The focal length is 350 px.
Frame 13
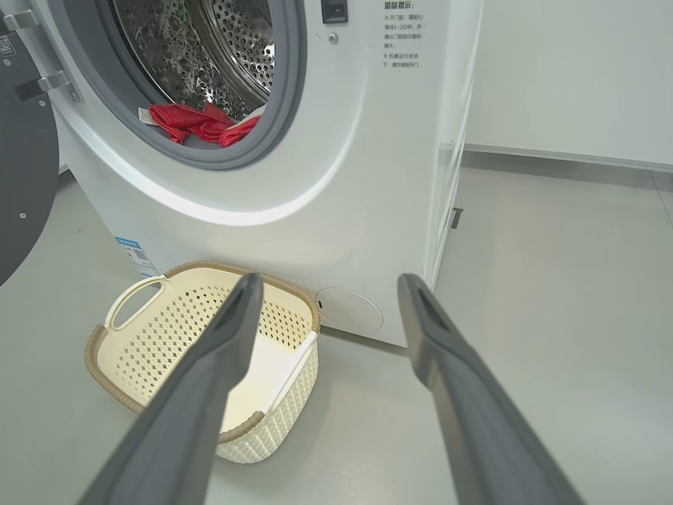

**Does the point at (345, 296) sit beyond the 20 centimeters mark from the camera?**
yes

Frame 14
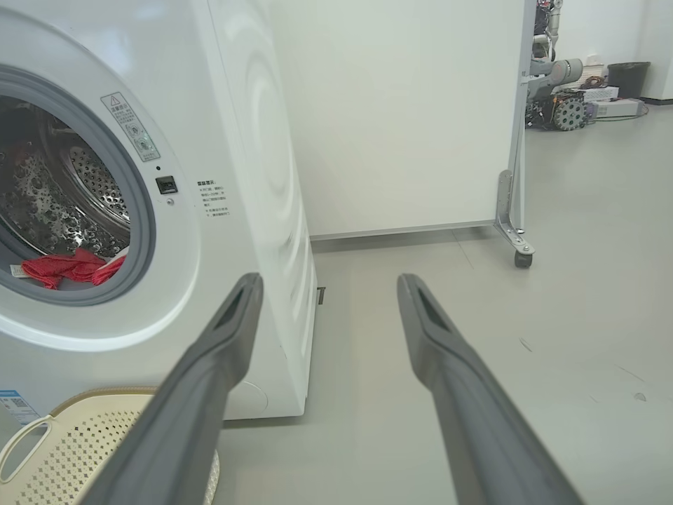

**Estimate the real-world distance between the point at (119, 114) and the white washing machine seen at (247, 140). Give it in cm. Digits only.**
14

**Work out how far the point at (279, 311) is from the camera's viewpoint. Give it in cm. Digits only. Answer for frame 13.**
53

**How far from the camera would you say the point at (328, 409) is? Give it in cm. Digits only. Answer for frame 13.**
49

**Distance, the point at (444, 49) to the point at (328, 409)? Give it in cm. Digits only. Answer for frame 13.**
45

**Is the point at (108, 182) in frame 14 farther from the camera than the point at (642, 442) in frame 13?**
yes

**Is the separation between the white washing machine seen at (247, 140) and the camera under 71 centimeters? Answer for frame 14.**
yes

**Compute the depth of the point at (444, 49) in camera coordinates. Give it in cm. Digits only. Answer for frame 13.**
28

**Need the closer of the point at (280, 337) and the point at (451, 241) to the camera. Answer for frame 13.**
point at (280, 337)

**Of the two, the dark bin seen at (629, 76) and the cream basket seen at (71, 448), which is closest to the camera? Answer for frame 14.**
cream basket

